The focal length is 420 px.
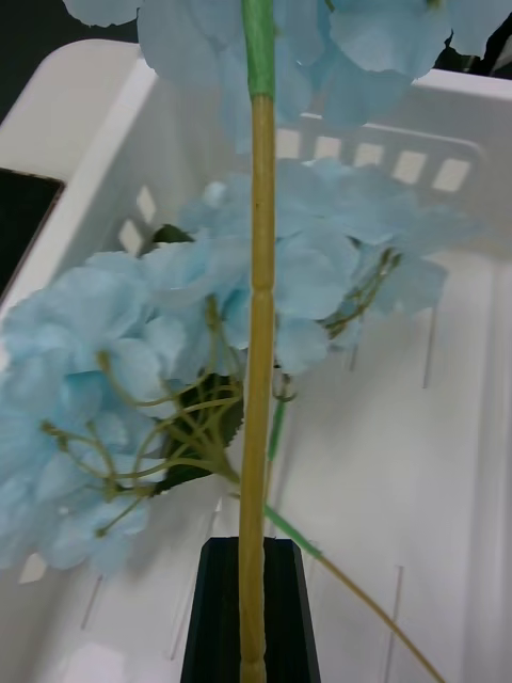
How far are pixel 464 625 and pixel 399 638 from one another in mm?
34

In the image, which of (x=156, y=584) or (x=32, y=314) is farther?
(x=156, y=584)

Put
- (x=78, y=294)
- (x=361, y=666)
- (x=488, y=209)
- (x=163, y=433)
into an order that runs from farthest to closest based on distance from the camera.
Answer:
1. (x=488, y=209)
2. (x=361, y=666)
3. (x=163, y=433)
4. (x=78, y=294)

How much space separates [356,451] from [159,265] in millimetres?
162

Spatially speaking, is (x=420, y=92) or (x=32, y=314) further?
(x=420, y=92)

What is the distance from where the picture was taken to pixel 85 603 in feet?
0.73

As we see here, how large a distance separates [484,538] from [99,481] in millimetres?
203

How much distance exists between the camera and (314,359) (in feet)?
0.56

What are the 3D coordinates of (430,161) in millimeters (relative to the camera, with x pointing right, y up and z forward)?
(104, 107, 246)

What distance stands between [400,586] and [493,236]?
22.5cm

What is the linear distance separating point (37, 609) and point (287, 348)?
0.619ft

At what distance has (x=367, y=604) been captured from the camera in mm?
219

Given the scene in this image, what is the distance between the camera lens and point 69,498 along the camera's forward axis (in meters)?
0.18

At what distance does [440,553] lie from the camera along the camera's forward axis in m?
0.23

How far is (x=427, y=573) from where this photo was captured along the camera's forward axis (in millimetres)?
222

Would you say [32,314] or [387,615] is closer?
[32,314]

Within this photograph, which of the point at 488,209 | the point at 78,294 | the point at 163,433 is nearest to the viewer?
the point at 78,294

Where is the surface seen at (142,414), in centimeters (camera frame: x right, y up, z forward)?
(-4.7, -3.1, 17.7)

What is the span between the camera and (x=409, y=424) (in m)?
0.25

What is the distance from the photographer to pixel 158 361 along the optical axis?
158 millimetres

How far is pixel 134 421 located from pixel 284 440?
0.342 ft

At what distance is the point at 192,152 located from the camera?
0.892 ft

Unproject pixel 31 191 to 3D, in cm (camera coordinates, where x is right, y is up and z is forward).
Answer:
(-17.3, 11.7, 32.3)
